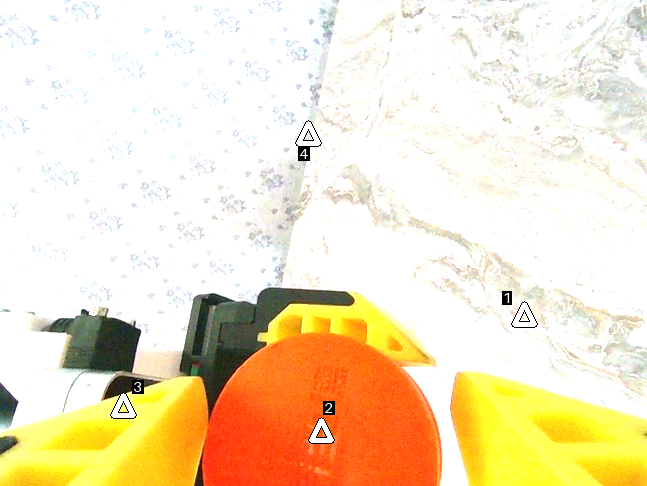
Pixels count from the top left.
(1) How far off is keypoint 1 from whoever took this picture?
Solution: around 13.3 in
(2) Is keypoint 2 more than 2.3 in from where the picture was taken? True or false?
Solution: true
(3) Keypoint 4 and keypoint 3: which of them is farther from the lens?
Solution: keypoint 4
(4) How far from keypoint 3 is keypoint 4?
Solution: around 28.3 in
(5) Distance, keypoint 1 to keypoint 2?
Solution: around 12.3 in
